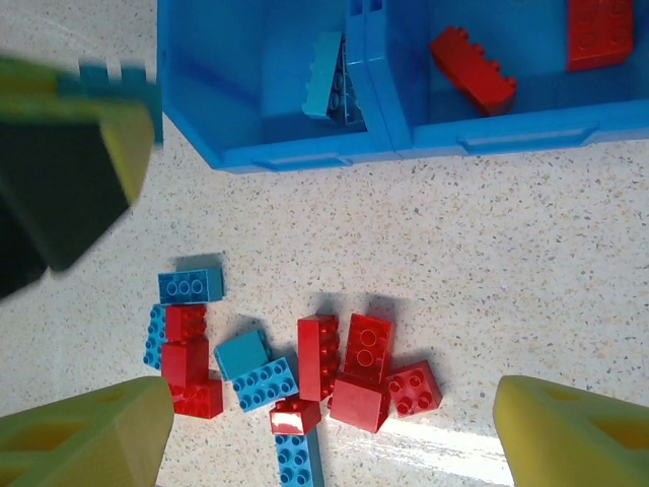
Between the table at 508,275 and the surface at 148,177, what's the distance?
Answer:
0.370 m
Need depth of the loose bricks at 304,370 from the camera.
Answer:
0.315 m
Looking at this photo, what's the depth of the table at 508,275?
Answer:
0.281 m
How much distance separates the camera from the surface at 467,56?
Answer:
0.263 m
